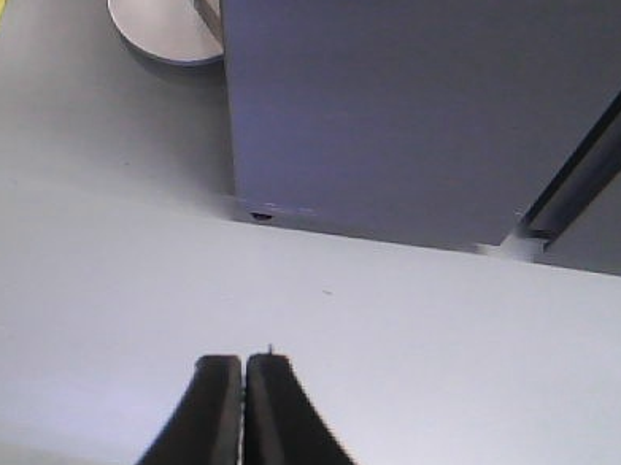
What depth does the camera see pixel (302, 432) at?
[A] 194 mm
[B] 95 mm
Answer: [B]
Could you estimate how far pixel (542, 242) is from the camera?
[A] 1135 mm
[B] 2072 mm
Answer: [A]
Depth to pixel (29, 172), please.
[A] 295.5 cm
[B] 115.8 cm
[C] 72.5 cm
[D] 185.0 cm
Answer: [B]
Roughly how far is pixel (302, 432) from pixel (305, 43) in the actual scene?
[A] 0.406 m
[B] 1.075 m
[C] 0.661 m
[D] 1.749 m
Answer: [C]
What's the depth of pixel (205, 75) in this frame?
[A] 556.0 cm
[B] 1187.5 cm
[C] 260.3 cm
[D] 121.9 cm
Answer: [D]
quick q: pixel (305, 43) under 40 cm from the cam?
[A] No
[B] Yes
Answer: [A]
